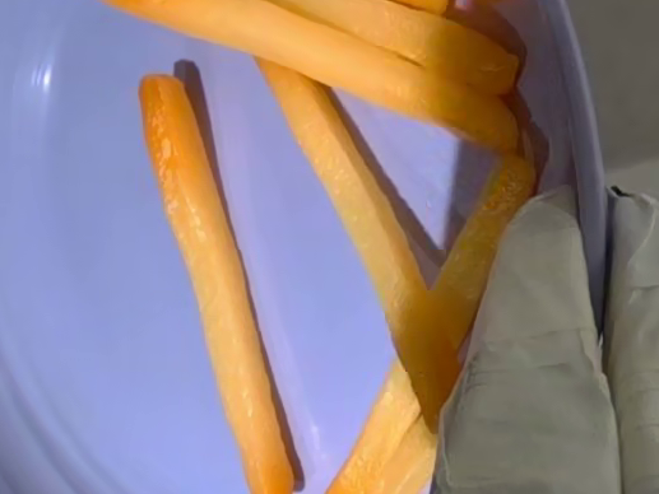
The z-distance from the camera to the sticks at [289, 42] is 0.149 metres.
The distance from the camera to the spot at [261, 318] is 0.179 metres.
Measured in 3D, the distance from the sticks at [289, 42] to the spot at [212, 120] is 0.038 metres.
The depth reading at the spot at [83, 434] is 0.207 metres.
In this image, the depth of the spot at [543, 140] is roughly 0.131 metres.
